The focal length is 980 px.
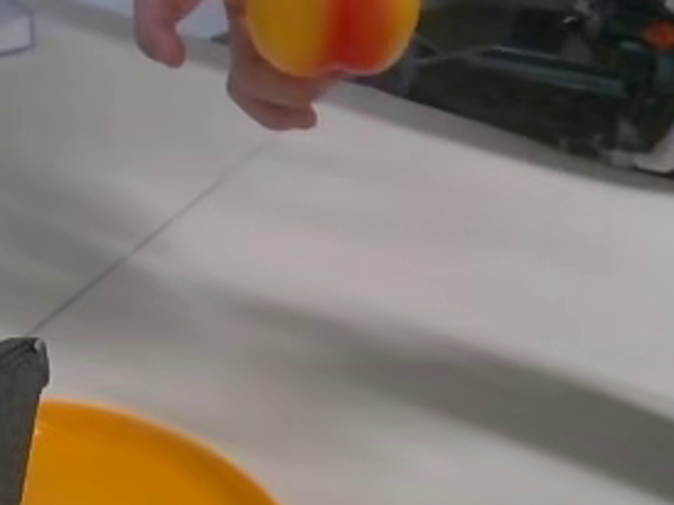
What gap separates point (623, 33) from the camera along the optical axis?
0.384m

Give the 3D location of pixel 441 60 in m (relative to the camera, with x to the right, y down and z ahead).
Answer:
(0.040, -0.074, 0.380)

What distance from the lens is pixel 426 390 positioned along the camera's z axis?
1.421ft

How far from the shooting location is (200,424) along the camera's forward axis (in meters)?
0.384

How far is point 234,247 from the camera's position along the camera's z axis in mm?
513

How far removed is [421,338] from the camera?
1.544 ft

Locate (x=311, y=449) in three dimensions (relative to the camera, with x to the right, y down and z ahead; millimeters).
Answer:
(-10, 79, 386)

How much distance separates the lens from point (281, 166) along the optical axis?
613 millimetres

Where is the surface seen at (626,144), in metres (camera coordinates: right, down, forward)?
(0.113, -0.042, 0.386)

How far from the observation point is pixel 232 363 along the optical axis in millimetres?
424

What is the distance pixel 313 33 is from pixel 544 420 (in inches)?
7.68

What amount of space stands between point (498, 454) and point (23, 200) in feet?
0.919

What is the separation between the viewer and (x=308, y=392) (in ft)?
1.367

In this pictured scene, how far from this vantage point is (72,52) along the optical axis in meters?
0.721
